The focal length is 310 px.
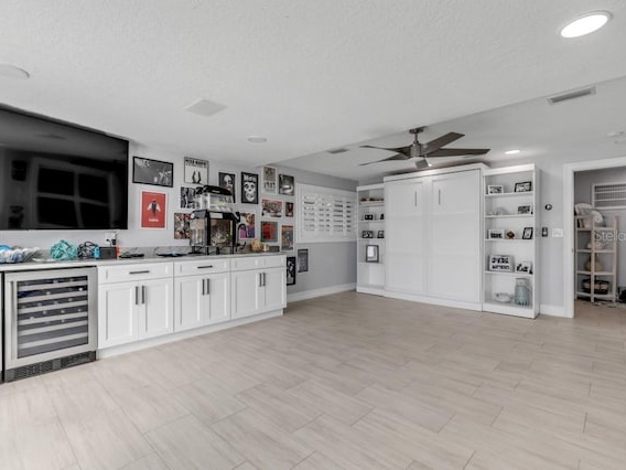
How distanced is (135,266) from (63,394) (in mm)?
1262

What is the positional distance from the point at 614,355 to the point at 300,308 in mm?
3852

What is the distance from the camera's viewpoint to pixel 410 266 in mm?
5886

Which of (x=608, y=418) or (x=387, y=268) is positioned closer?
(x=608, y=418)

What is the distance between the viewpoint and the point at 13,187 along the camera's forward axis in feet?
9.40

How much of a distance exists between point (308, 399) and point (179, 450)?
0.92 meters

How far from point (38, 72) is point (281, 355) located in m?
3.04

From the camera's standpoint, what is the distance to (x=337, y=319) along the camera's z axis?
15.1ft

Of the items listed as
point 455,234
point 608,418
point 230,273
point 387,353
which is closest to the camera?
point 608,418

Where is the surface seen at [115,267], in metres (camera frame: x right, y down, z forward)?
(-2.01, 0.33, 3.13)

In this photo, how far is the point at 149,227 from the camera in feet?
13.0

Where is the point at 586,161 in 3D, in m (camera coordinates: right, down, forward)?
(3.96, -1.06, 4.63)

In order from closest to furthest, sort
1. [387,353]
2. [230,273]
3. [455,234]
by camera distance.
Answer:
[387,353] < [230,273] < [455,234]

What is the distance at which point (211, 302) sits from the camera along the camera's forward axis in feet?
12.8

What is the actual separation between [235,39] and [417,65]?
120 cm

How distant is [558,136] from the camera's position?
4.04 m

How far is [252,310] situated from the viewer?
4357 millimetres

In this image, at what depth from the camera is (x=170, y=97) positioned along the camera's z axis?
260cm

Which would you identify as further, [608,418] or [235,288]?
[235,288]

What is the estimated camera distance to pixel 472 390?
2.52m

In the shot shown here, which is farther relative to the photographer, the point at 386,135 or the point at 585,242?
the point at 585,242

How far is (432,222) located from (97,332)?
16.7 ft

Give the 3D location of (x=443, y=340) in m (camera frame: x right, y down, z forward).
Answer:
(1.52, 1.23, 3.69)
